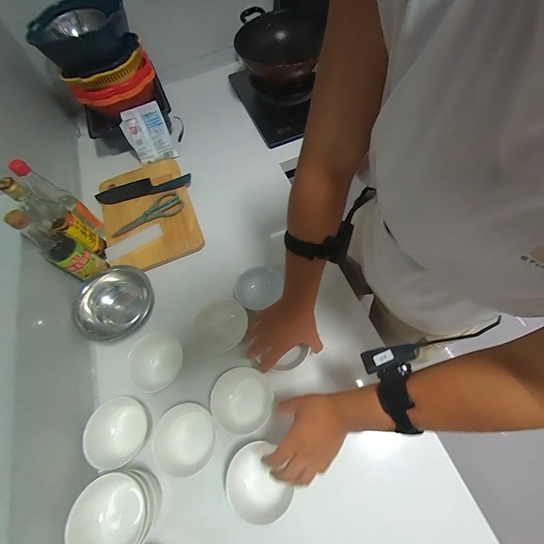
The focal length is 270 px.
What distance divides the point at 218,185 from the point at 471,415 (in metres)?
0.758

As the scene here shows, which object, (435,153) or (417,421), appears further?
(417,421)

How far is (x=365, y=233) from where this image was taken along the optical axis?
52.7 centimetres

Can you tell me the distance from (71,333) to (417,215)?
0.736 meters

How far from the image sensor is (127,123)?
808 mm

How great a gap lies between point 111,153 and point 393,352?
1011mm

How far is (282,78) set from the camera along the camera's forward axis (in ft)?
2.639

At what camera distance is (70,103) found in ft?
3.113

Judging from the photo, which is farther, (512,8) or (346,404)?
(346,404)

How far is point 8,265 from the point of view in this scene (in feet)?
1.741

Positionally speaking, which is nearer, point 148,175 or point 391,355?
point 391,355

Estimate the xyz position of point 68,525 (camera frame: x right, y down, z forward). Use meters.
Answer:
(-0.285, 0.355, 0.381)

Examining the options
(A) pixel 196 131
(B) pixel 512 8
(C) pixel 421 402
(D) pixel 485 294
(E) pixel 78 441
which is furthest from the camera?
(A) pixel 196 131

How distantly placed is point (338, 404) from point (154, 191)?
2.376 ft

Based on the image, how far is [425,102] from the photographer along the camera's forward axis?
207 mm

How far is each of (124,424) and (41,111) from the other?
95.4 centimetres

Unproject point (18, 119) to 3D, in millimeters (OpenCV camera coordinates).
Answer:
(-689, -414, 741)

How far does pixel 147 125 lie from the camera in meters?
0.830

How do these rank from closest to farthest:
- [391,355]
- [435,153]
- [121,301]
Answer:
[435,153]
[391,355]
[121,301]

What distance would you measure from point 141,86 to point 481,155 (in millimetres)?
976

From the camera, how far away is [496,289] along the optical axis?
10.05 inches

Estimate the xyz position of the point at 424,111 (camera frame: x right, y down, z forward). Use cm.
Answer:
(11.8, -12.4, 21.1)

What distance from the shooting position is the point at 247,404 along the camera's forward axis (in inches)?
20.39
